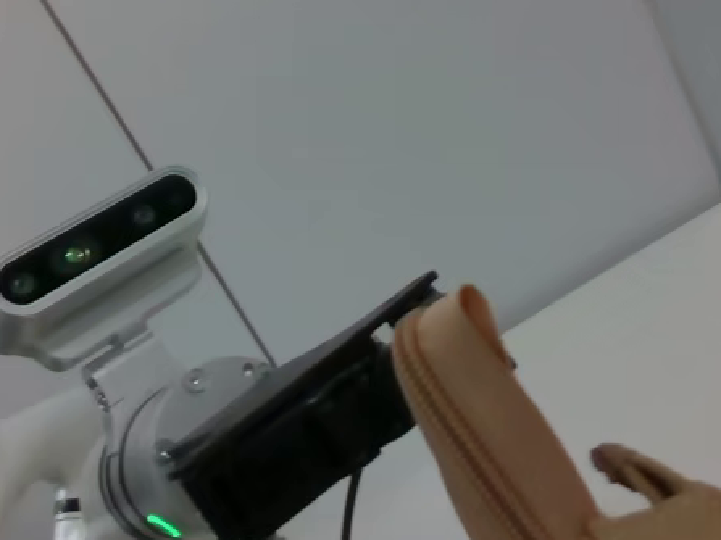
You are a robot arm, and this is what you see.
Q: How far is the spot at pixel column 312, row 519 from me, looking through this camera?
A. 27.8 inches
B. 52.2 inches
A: A
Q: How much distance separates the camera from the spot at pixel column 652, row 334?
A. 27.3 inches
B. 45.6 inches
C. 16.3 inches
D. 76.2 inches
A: A
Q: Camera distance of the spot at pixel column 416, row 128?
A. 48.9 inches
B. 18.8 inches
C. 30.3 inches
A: C
